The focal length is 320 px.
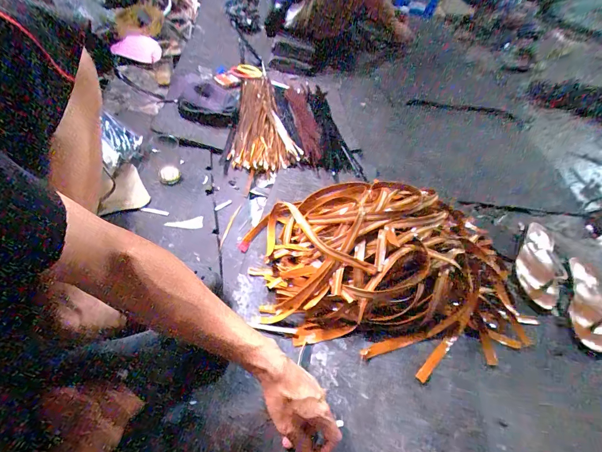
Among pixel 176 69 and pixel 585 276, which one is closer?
pixel 585 276

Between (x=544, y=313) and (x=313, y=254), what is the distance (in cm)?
49.8

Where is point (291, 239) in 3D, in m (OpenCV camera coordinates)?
(-0.019, 0.027, 0.668)

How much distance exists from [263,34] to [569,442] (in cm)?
204.0

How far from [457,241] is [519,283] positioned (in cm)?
19.9

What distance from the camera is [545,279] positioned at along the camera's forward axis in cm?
69.1

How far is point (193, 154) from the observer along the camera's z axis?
2.887ft

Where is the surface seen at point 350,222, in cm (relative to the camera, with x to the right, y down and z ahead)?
(8.7, -0.7, 57.3)

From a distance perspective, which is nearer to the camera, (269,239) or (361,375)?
(361,375)

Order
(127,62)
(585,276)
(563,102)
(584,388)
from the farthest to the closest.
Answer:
(563,102), (127,62), (585,276), (584,388)

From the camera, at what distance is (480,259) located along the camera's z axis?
0.654 metres

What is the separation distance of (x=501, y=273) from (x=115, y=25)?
1.458 meters

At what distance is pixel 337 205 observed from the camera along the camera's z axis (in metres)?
0.643

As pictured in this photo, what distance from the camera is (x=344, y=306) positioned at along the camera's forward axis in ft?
1.799

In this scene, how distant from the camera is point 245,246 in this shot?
0.672 metres

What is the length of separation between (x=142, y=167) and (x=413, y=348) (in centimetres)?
70.6

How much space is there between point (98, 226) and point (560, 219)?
3.465 ft

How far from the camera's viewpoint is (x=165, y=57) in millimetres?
1130

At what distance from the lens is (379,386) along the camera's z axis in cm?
51.0

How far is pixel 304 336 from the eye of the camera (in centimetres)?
54.6

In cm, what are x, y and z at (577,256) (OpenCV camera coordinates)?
(65.8, 7.2, 76.8)

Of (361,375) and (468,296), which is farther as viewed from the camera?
(468,296)

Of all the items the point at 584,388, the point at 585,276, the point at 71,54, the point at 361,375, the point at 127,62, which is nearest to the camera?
the point at 71,54
